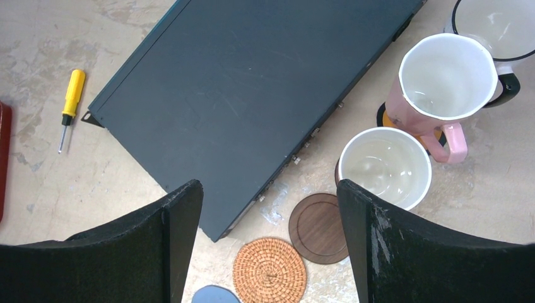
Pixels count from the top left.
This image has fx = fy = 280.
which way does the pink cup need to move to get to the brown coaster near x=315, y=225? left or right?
left

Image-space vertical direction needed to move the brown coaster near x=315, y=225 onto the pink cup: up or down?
up

